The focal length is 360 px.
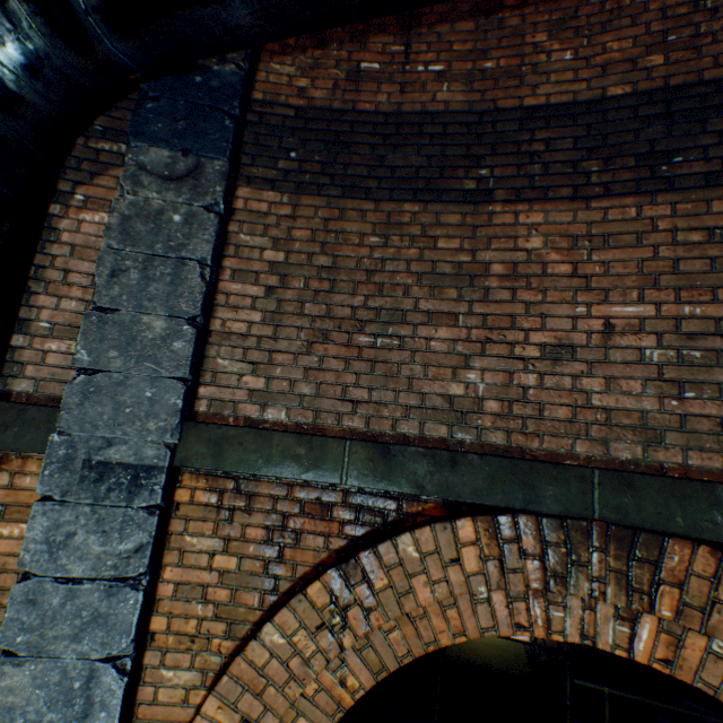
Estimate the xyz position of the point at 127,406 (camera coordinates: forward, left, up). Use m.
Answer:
(2.15, 1.40, -0.27)

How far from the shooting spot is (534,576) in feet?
6.31

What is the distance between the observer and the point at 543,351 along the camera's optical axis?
88.4 inches

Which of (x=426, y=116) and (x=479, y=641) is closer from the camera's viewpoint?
(x=426, y=116)

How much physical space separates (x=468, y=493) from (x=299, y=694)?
143cm

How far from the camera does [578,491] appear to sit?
1.97m

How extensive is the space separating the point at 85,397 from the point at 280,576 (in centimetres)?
159

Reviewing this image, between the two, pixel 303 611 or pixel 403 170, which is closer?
pixel 303 611

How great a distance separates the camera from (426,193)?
2.60 m

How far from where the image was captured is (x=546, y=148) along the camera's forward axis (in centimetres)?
250

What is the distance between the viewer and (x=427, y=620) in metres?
2.10

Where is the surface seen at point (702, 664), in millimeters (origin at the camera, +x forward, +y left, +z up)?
(1776, -1674, -1490)

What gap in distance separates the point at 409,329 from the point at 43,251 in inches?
97.9

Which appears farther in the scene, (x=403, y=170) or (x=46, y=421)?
(x=403, y=170)

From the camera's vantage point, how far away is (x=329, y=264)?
2.56 meters

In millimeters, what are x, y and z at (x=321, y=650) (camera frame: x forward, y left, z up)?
(2010, 223, -1605)

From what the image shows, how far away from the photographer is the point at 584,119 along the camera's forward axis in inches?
97.7

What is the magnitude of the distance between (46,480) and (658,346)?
11.7 ft

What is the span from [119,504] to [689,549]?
9.82ft

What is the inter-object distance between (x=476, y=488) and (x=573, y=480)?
1.69 feet

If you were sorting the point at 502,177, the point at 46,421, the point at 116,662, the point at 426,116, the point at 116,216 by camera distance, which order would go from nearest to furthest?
1. the point at 116,662
2. the point at 46,421
3. the point at 116,216
4. the point at 502,177
5. the point at 426,116

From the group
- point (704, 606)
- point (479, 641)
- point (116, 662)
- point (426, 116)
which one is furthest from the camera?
point (479, 641)

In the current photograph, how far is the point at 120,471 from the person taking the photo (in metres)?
2.09
